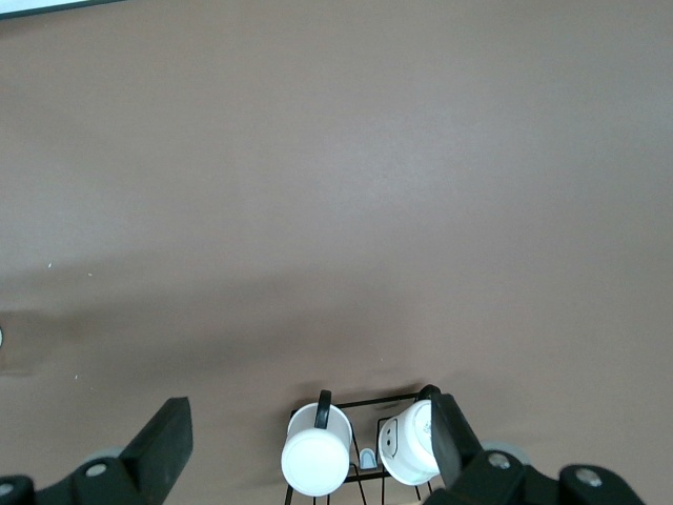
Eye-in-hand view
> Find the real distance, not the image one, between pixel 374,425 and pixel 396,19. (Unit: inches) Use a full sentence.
Pixel 374,425 and pixel 396,19 sit about 24.7 inches from each other.
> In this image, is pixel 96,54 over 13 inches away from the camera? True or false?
True.
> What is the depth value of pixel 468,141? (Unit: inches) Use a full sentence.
From the lens, pixel 468,141 is about 24.2 inches away.
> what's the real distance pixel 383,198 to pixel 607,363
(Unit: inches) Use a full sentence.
The straight-line distance between pixel 383,198 and pixel 607,363 is 17.7 inches.
